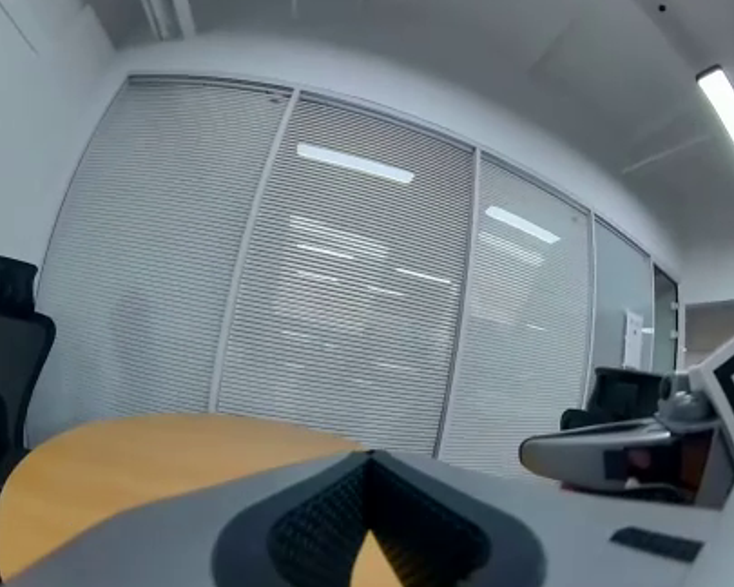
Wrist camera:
How far is pixel (544, 176) from me, looking through this camera? (Unit: meters) Answer in JSON.

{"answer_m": 1.47}

Say which is more distant from the camera: pixel (441, 413) or pixel (232, 417). Answer in JSON.

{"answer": "pixel (441, 413)"}

I'd like the distance from the camera to pixel (258, 352). (Unit: meters) Answer in JSON.

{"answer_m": 1.00}

Depth reading at pixel (216, 174)? (Unit: meters) Answer in JSON.

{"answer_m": 1.05}

Work out how far pixel (305, 169) is from pixel (441, 413). (Unit: meters) Answer in JSON.

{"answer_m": 1.25}

Find the distance between pixel (305, 169) and the camera. (Unit: meters) Answer in JSON.

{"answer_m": 1.15}

how far away is pixel (385, 185) from the camera in this shot
(Unit: meters) Answer in JSON.

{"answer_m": 1.23}

